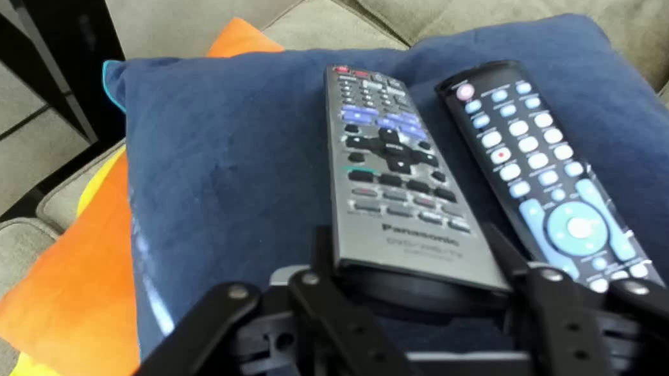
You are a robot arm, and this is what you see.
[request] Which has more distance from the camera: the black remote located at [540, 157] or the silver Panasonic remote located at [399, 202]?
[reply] the black remote
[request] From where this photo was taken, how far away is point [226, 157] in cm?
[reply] 26.3 cm
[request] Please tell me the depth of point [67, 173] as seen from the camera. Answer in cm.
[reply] 85.4 cm
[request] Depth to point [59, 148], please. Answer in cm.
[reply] 101.7 cm
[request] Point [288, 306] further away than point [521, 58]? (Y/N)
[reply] N
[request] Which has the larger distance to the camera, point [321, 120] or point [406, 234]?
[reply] point [321, 120]
